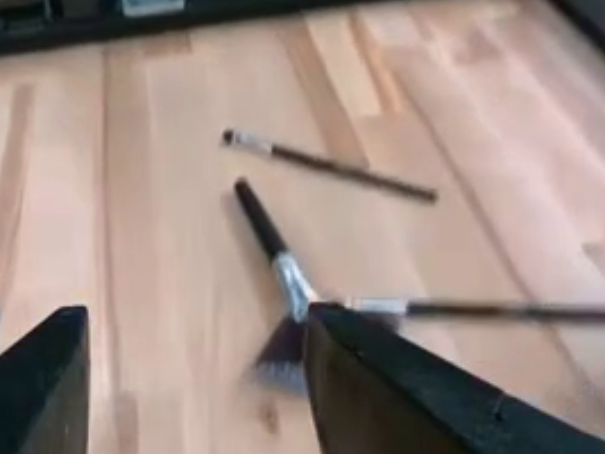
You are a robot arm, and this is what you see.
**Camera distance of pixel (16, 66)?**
about 56.6cm

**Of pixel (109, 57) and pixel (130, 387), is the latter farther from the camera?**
no

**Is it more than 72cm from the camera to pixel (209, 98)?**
no

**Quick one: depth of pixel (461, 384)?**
about 8.6cm

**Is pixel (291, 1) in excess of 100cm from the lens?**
no

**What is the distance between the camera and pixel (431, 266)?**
about 41.5cm

